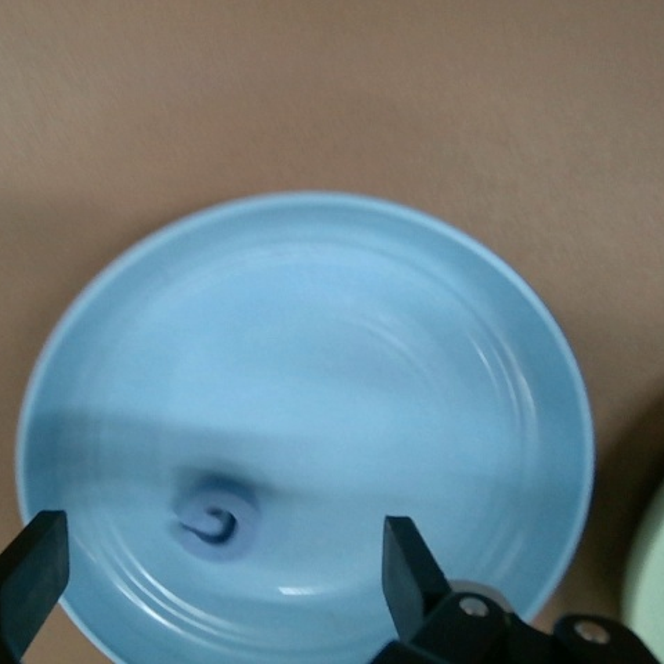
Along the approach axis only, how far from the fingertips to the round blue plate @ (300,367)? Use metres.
Around 0.037 m.
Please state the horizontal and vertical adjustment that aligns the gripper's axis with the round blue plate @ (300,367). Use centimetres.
Right 2.5 cm; up 4.8 cm.
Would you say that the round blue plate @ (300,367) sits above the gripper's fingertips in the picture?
Yes.
